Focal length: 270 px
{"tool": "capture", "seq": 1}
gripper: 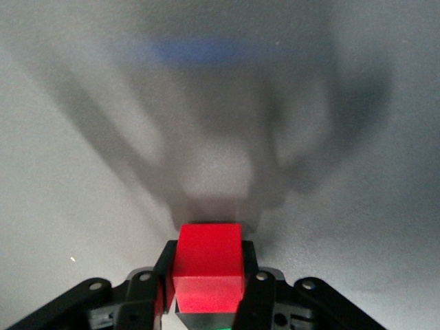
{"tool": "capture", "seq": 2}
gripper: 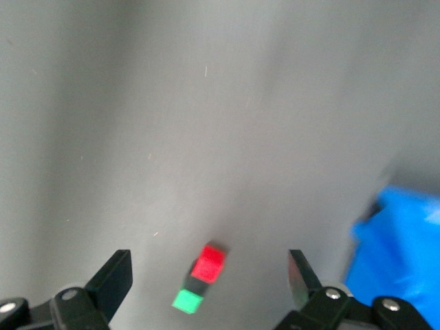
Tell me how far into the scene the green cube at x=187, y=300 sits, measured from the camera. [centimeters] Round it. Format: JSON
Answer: {"value_cm": 43}
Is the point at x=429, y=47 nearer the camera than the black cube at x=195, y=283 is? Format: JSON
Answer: {"value": true}
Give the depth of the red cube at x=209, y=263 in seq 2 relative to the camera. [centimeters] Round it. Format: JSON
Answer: {"value_cm": 40}
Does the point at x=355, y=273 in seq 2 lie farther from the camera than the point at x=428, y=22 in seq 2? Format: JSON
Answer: {"value": true}
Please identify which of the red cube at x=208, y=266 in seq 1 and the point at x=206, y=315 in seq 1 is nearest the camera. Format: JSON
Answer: {"value": "red cube at x=208, y=266 in seq 1"}
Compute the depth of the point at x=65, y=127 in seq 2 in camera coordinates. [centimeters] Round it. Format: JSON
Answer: {"value_cm": 40}
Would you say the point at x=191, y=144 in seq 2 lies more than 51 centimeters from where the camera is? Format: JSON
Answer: {"value": false}
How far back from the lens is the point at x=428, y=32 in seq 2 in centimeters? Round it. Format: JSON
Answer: {"value_cm": 33}
